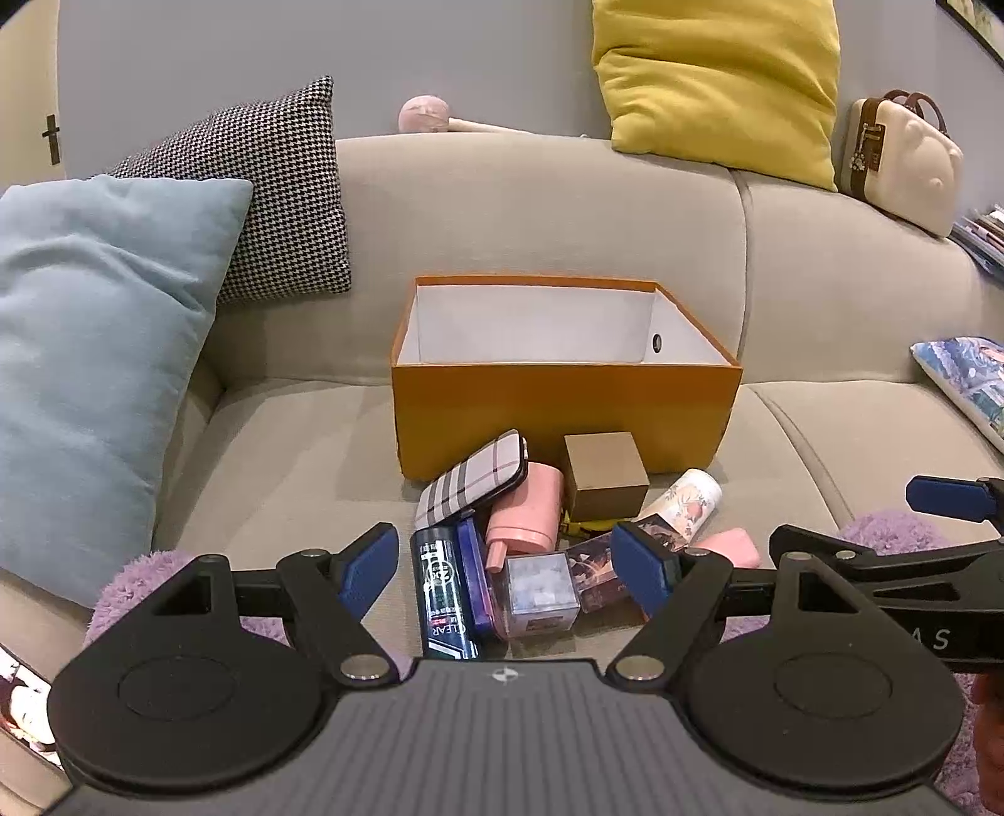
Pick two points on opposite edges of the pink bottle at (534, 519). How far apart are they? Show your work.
Real size ≈ 5.0 cm
Edge pixels: (491, 515), (558, 522)
Apparent size = √((558 − 491)² + (522 − 515)²) = 67 px
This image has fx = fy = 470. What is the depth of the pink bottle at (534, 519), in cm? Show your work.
Distance from the camera = focal length × real size ÷ apparent size = 470 × 5.0 ÷ 67 = 35.1 cm
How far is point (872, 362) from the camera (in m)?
0.60
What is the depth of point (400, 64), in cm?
53.7
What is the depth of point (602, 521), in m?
0.37
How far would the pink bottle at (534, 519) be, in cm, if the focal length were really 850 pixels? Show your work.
Distance from the camera = focal length × real size ÷ apparent size = 850 × 5.0 ÷ 67 = 63.4 cm
